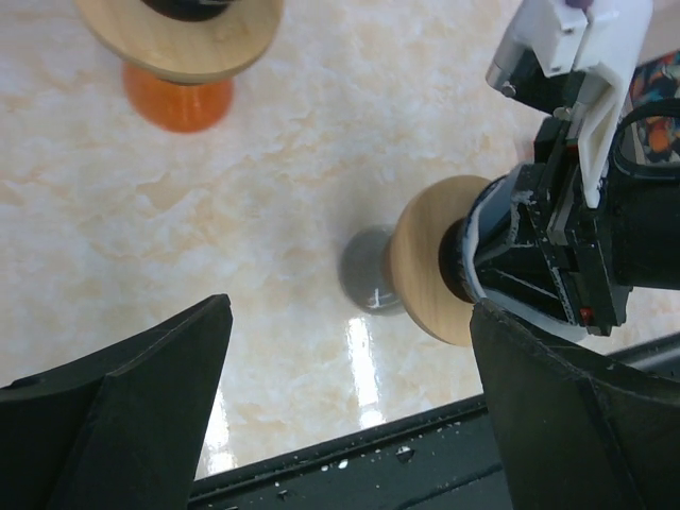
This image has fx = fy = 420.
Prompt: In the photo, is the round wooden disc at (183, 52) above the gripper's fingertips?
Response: yes

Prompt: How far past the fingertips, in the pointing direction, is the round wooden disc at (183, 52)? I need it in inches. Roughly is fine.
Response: 6 in

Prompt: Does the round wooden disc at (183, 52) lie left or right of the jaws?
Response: left

